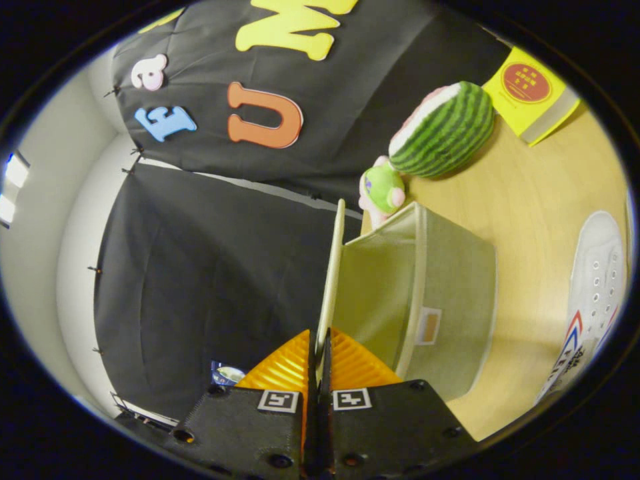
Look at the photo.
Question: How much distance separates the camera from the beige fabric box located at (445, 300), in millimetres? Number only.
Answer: 168

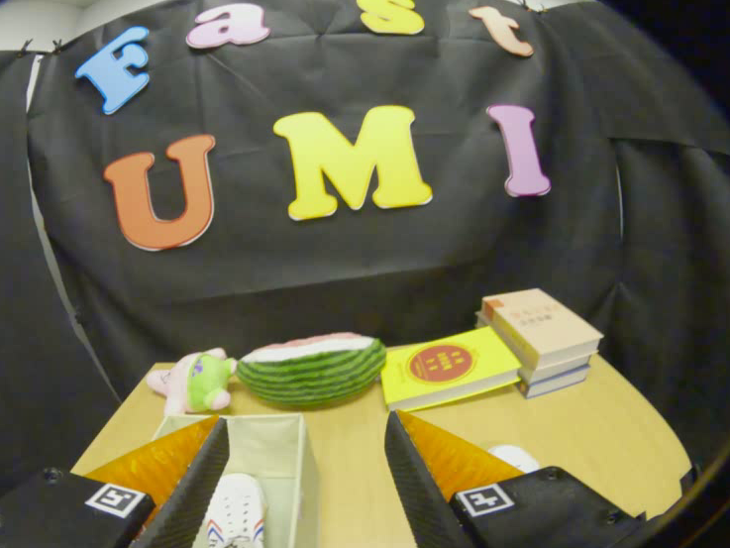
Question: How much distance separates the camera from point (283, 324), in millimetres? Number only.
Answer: 781

